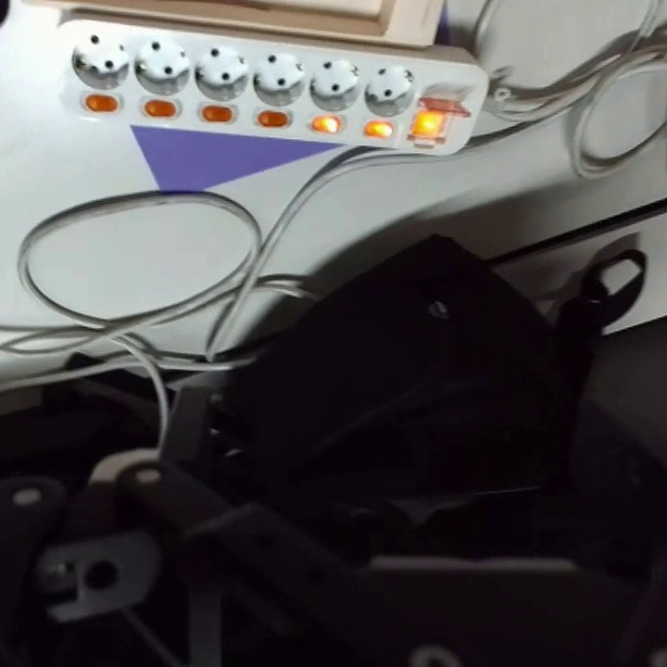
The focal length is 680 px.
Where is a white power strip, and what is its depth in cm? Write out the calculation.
Pixel: (160, 75)
Edge pixels: (68, 66), (482, 104)
Apparent size = sqrt((482 - 68)^2 + (104 - 66)^2) = 416 px
Real size: about 30.6 cm
Distance from the camera = focal length * real size / apparent size = 680 * 30.6 / 416 = 50.0 cm
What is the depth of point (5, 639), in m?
0.08
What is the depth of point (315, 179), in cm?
59.3
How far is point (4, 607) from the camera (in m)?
0.08
